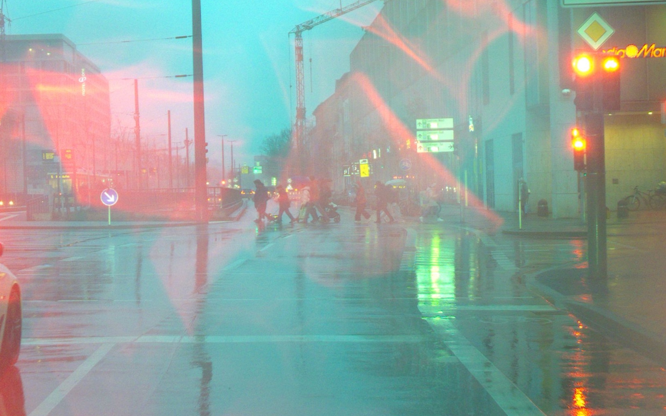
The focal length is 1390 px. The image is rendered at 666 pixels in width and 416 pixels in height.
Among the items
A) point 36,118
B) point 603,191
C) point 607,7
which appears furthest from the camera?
point 603,191

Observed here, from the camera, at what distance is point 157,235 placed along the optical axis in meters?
49.5

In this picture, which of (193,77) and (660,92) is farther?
(660,92)

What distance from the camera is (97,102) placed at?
49.0 metres

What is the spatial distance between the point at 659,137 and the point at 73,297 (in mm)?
26912

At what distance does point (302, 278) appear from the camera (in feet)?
219

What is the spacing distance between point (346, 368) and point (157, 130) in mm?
21148

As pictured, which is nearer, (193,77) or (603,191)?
(193,77)

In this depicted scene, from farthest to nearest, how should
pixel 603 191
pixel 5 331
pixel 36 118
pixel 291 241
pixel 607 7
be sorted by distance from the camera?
1. pixel 603 191
2. pixel 291 241
3. pixel 36 118
4. pixel 607 7
5. pixel 5 331

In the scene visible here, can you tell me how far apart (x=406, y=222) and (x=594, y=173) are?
10.1m

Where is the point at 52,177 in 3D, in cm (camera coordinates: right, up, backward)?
(-987, 107, -4890)

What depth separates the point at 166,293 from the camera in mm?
49324

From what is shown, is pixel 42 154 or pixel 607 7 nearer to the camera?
pixel 607 7

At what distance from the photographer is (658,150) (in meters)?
60.8

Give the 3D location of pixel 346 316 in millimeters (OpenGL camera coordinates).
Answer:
(639, -5176, -66760)

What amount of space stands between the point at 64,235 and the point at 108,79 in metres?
5.66

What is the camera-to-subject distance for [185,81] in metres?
49.4

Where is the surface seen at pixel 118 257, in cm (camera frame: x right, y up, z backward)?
(-762, -175, -4929)

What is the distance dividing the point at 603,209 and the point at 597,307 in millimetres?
45366

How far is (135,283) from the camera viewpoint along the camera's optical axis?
49.3 metres

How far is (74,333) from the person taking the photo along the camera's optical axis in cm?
4884

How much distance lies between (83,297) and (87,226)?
8.17ft

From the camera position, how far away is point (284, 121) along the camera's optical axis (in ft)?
219
